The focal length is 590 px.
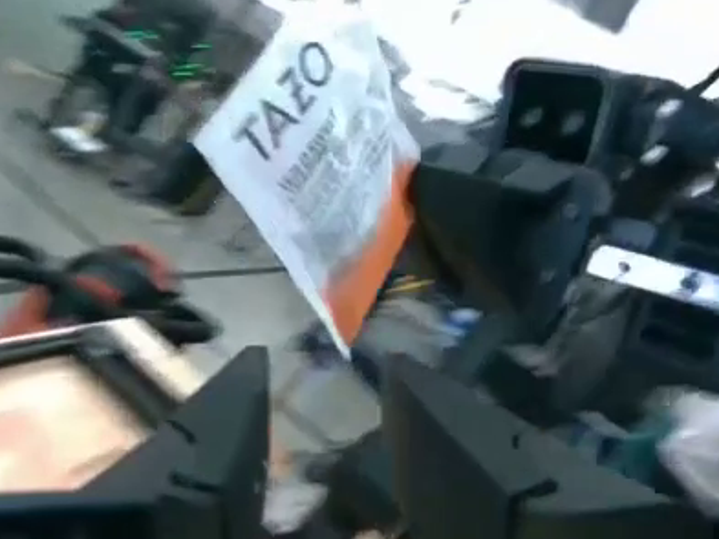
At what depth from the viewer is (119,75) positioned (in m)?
4.190

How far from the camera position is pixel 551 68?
0.254m

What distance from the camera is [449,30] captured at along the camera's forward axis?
4.514 metres

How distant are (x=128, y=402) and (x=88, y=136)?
164.85 inches

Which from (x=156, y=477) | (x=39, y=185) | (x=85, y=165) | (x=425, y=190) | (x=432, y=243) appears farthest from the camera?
(x=85, y=165)

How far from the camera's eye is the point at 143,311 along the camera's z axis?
1.643m

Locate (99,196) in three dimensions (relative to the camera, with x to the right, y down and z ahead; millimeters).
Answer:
(-1765, -499, 3830)

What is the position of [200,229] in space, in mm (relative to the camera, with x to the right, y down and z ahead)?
(-1280, -323, 4630)

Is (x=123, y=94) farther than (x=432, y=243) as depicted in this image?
Yes

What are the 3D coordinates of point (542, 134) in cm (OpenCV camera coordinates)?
(7.6, -5.7, 26.2)

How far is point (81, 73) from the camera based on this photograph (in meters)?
4.118

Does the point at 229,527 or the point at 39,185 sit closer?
the point at 229,527

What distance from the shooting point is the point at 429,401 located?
8.7 cm

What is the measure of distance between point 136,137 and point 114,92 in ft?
1.214

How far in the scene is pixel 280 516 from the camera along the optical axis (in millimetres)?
632

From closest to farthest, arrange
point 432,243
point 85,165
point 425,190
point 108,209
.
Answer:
point 425,190
point 432,243
point 108,209
point 85,165

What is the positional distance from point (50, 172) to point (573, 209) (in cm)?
405.6

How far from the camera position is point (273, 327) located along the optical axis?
373.3 centimetres

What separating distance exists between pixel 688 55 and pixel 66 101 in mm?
3963

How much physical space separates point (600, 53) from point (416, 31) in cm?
128.8

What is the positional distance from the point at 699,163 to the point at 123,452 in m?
0.556

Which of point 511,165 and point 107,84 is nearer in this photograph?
point 511,165

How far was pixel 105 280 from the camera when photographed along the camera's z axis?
1640 millimetres
